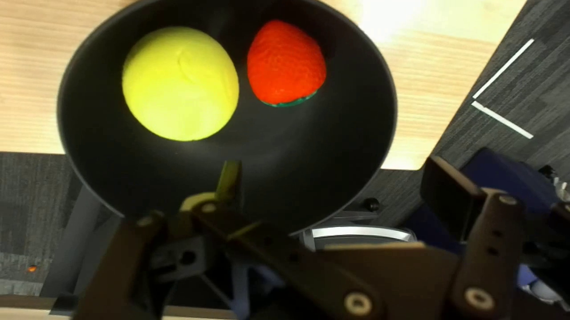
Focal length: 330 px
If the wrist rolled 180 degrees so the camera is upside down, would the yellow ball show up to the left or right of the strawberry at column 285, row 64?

right

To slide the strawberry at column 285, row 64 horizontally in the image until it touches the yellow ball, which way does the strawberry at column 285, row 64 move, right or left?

left

